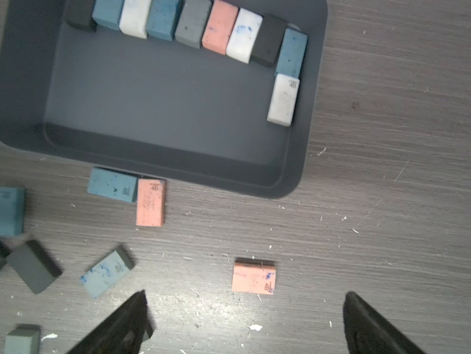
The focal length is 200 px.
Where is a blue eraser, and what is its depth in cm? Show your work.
Location: (294, 43)
Endpoints: (280, 50), (304, 56)
Apparent size = sqrt((304 - 280)^2 + (56 - 50)^2) = 25 px
True size ≈ 2.5 cm
Depth = focal length * true size / apparent size = 200 * 2.5 / 25 = 20.0 cm
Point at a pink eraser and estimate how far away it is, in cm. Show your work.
Location: (223, 13)
Endpoints: (207, 23), (232, 30)
Apparent size = sqrt((232 - 207)^2 + (30 - 23)^2) = 26 px
True size ≈ 2.6 cm
Depth = focal length * true size / apparent size = 200 * 2.6 / 26 = 20.0 cm
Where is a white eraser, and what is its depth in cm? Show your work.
Location: (247, 23)
Endpoints: (232, 31), (255, 39)
Apparent size = sqrt((255 - 232)^2 + (39 - 31)^2) = 24 px
True size ≈ 2.5 cm
Depth = focal length * true size / apparent size = 200 * 2.5 / 24 = 20.8 cm
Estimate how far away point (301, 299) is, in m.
0.22
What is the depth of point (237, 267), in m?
0.21
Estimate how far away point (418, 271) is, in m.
0.23
